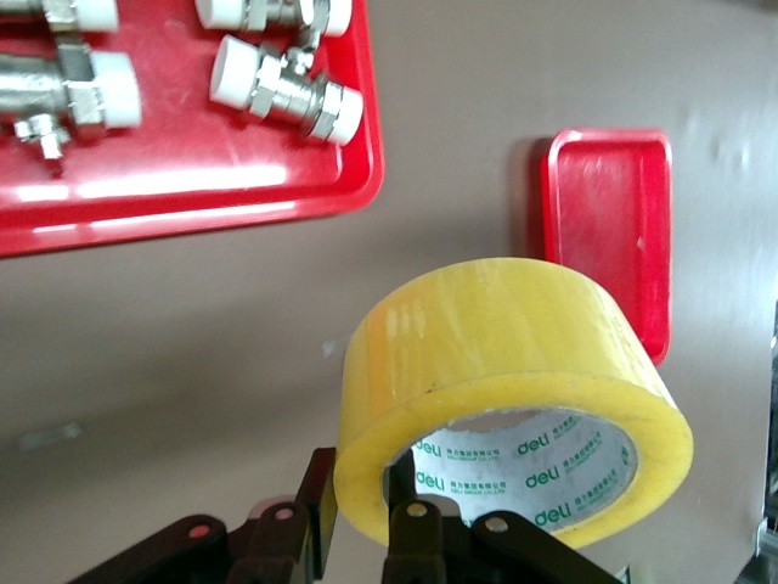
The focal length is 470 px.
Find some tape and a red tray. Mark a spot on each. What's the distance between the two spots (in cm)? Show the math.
Tape: at (501, 368), depth ~ 12.0 cm
Red tray: at (201, 167), depth ~ 33.9 cm
Offset across the image ~ 20.0 cm
Depth offset = 33.9 - 12.0 = 21.9 cm
Total distance = sqrt(offset across the image**2 + depth offset**2) = sqrt(20.0**2 + 21.9**2) = 29.7 cm
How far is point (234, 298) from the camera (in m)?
0.366
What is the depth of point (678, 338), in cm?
81.3
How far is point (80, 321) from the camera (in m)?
0.309
